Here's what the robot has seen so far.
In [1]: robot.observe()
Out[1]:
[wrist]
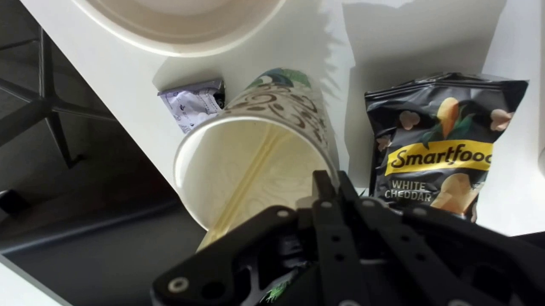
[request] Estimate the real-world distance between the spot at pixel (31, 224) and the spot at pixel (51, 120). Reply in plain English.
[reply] Estimated: 0.521 m.
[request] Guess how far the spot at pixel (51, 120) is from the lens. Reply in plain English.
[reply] The camera is 1.199 m from the spot at pixel (51, 120).
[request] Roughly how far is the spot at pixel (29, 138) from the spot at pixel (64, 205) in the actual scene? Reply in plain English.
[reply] Roughly 0.721 m.
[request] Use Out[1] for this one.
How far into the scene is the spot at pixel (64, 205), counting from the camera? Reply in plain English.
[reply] Close to 0.928 m.
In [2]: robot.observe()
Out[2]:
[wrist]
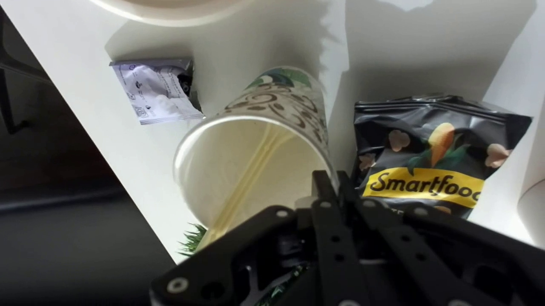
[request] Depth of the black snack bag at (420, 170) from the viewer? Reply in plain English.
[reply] Around 0.244 m.
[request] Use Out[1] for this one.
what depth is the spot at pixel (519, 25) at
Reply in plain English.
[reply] Approximately 0.239 m.
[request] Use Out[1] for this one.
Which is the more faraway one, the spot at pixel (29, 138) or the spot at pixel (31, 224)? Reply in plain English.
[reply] The spot at pixel (29, 138) sits farther back.
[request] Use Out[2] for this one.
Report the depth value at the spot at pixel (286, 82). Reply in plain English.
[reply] It's roughly 0.201 m from the lens.
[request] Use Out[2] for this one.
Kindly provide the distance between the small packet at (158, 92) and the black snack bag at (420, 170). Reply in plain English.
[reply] My estimate is 0.223 m.
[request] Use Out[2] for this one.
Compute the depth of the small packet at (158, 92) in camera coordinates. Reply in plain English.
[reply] Estimated at 0.263 m.
